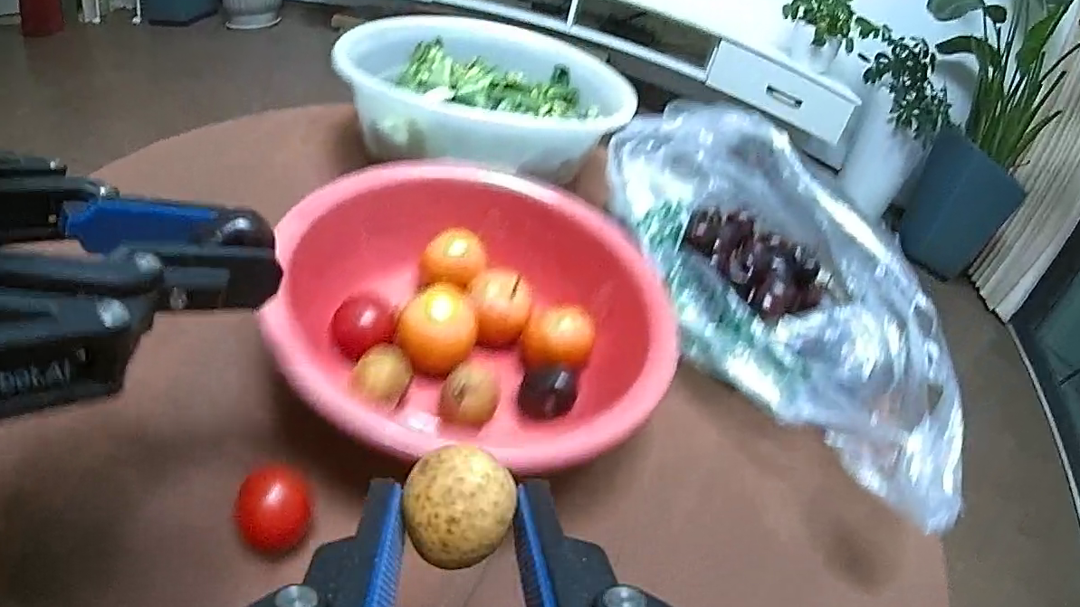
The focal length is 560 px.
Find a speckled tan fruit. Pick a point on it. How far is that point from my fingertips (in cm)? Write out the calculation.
Where the fingertips would meet: pixel (462, 508), depth: about 12.9 cm
Speckled tan fruit: pixel (460, 519), depth: about 10.7 cm
Ahead = object depth - fingertip depth = 10.7 - 12.9 = -2.2 cm
Right of the fingertips: about -0.1 cm
Down from the fingertips: about -0.4 cm
Distance = sqrt(ahead^2 + right^2 + down^2) = sqrt((-2.2)^2 + (-0.1)^2 + (-0.4)^2) = 2.2 cm
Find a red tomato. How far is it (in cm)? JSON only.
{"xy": [272, 508], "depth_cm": 18.8}
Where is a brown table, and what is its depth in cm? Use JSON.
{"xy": [727, 590], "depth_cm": 21.8}
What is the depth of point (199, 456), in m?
0.233
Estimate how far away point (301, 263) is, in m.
0.246
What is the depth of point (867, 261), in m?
0.285
